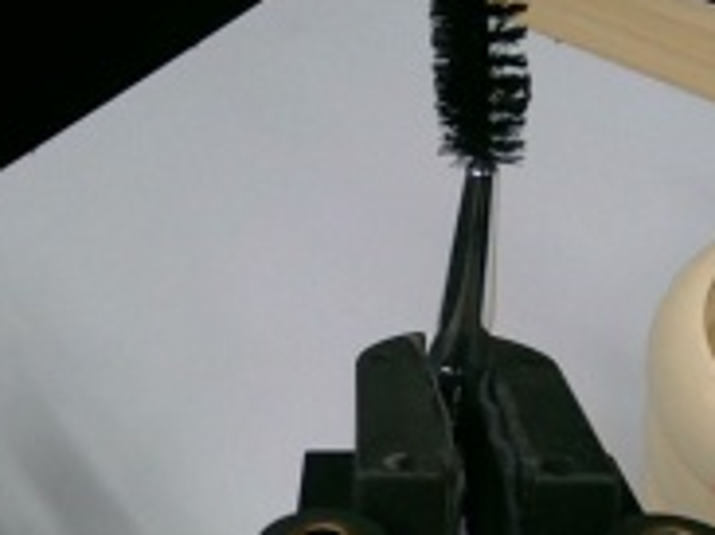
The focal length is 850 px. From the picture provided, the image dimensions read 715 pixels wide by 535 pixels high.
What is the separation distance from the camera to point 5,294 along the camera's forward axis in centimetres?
44.7

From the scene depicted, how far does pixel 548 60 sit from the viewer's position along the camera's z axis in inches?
18.51

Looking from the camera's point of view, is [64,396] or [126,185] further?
[126,185]

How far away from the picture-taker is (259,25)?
0.564 meters

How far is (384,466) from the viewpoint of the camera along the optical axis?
76 mm

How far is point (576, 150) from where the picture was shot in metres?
0.416

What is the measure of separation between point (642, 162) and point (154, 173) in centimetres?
26.1

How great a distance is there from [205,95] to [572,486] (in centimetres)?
48.4

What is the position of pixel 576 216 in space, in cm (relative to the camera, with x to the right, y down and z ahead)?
(9.9, -2.3, 38.7)

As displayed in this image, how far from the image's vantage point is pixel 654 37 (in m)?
0.499

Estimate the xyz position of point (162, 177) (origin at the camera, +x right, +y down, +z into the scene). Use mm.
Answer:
(-109, -50, 482)

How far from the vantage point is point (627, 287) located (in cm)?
35.1

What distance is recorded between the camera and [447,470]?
75mm

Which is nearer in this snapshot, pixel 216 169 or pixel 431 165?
pixel 431 165

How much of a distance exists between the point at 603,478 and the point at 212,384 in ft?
1.026

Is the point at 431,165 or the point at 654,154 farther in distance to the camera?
the point at 431,165

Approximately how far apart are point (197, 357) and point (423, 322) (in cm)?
10.5
